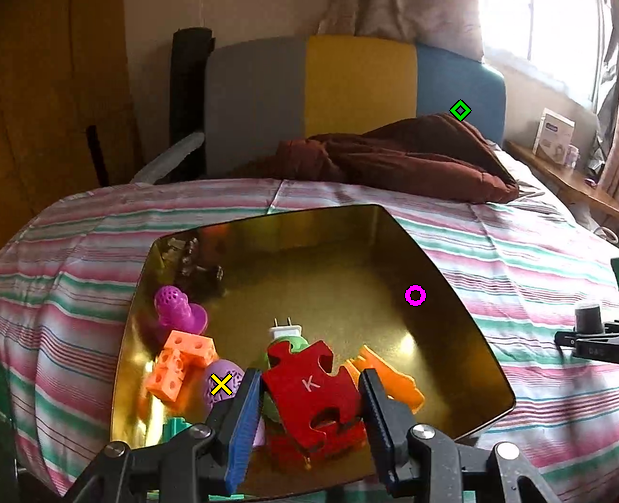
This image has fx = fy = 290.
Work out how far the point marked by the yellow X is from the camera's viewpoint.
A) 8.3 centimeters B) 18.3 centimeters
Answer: B
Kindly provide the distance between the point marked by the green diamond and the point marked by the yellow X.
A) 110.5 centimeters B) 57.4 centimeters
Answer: A
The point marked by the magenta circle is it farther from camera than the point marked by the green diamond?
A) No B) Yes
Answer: A
